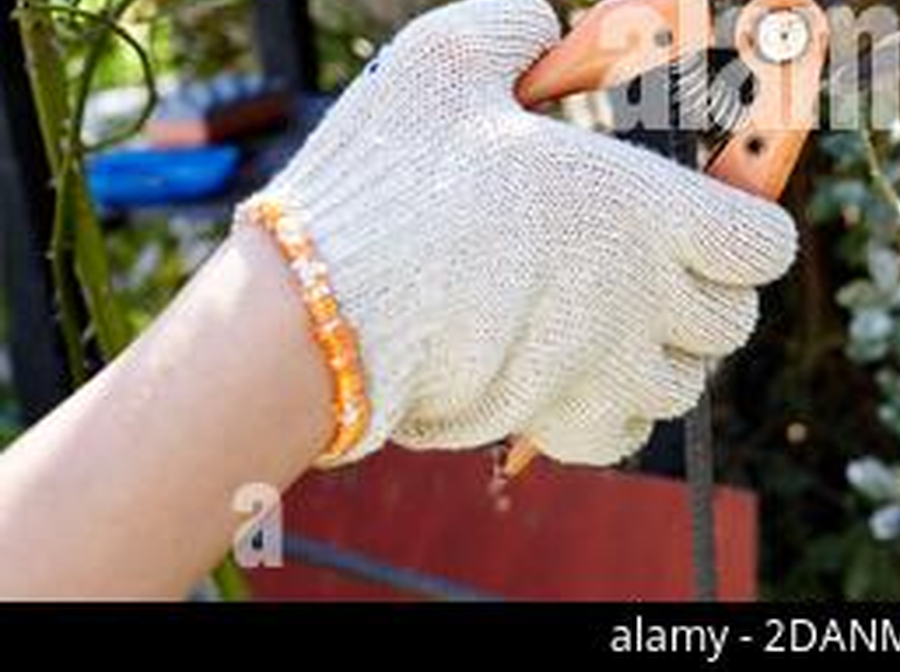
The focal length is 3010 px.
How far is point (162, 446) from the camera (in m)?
0.736
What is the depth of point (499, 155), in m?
0.796
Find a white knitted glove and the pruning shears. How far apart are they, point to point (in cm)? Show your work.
White knitted glove: pixel (516, 253), depth: about 79.3 cm
Pruning shears: pixel (744, 50), depth: about 85.1 cm
Difference across the image: about 8.1 cm
Depth difference = 85.1 - 79.3 = 5.8 cm
Distance = sqrt(difference across the image^2 + depth difference^2) = sqrt(8.1^2 + 5.8^2) = 10.0 cm
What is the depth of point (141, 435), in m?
0.736
